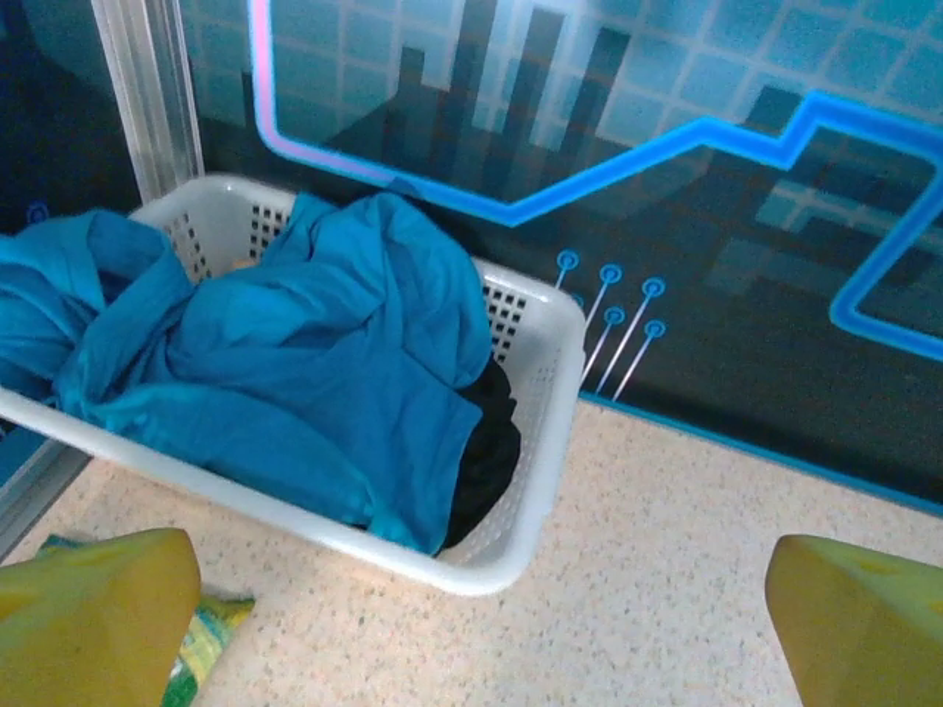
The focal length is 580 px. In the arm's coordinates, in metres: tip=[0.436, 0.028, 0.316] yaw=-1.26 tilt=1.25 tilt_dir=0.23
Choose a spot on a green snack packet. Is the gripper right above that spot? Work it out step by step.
Green snack packet: pixel (217, 617)
Where the gripper would land: below the image
Gap right in the image ≈ -0.093 m
Gap up in the image ≈ 0.077 m
Image right, in the arm's axes = (cos(yaw), sin(yaw)) = (cos(-1.26), sin(-1.26)) = (0.306, -0.952)
Image up, in the arm's axes = (-sin(yaw), cos(yaw)) = (0.952, 0.306)
Move = gap right × image right + gap up × image up = -0.093 × (0.306, -0.952) + 0.077 × (0.952, 0.306) = (0.045, 0.112) m
New position = tip + move = (0.436, 0.028) + (0.045, 0.112) = (0.481, 0.140) m
Distance to move = √(0.045² + 0.112²) = 0.121 m
Lined up (within 0.02 m)? 0.121 ≥ 0.02, so no
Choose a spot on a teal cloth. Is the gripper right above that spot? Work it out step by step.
Teal cloth: pixel (299, 374)
Where the gripper would land: below the image
Gap right in the image ≈ -0.073 m
Gap up in the image ≈ 0.204 m
Image right, in the arm's axes = (cos(yaw), sin(yaw)) = (cos(-1.26), sin(-1.26)) = (0.306, -0.952)
Image up, in the arm's axes = (-sin(yaw), cos(yaw)) = (0.952, 0.306)
Move = gap right × image right + gap up × image up = -0.073 × (0.306, -0.952) + 0.204 × (0.952, 0.306) = (0.172, 0.132) m
New position = tip + move = (0.436, 0.028) + (0.172, 0.132) = (0.608, 0.160) m
Distance to move = √(0.172² + 0.132²) = 0.217 m
Lined up (within 0.02 m)? 0.217 ≥ 0.02, so no
